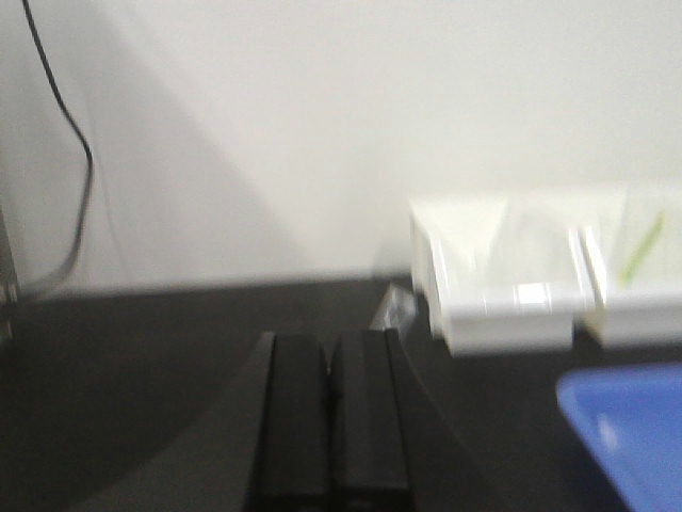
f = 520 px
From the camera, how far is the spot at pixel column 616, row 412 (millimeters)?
Maybe 432 mm.
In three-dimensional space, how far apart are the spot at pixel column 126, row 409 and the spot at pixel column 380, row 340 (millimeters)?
Just about 467 mm.
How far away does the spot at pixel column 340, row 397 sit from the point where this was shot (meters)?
Approximately 0.090 m.
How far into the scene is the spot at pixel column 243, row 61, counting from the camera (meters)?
0.751 m or so.
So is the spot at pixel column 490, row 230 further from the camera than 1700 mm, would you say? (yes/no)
no
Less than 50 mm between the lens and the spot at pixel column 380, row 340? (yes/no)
no
